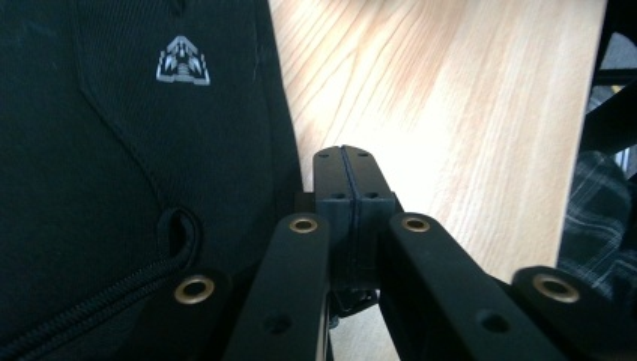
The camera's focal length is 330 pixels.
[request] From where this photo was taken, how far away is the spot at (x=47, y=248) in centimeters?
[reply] 8.1cm
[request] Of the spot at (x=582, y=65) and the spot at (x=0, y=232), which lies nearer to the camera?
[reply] the spot at (x=0, y=232)
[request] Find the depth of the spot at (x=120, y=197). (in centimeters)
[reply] 9.1cm
